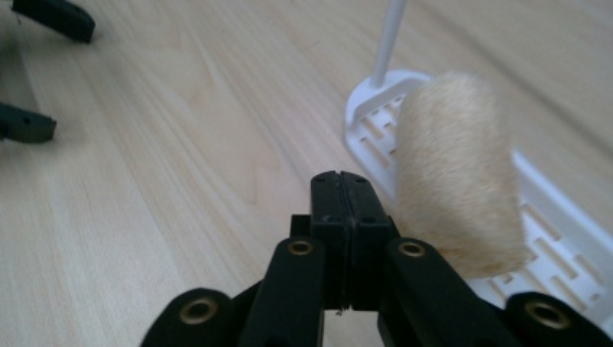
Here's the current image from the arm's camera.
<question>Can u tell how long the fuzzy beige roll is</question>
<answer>0.086 meters</answer>
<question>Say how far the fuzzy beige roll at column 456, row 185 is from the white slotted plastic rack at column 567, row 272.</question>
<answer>0.081 meters</answer>
